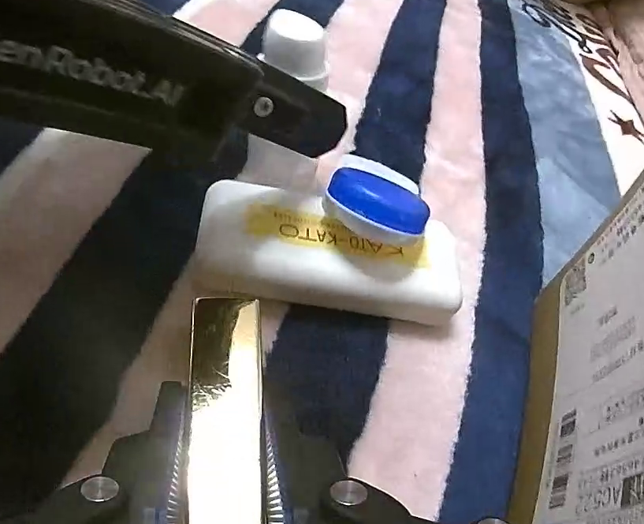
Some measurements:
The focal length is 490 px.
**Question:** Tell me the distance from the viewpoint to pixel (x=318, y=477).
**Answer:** roughly 88 mm

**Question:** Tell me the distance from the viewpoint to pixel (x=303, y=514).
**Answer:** roughly 77 mm

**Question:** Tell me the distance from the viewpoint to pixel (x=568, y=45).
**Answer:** roughly 383 mm

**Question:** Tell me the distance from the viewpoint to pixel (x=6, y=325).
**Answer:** roughly 113 mm

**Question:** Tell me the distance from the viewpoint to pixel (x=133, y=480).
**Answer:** roughly 78 mm

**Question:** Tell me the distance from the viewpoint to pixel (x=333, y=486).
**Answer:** roughly 82 mm

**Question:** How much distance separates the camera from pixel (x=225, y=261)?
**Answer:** roughly 134 mm

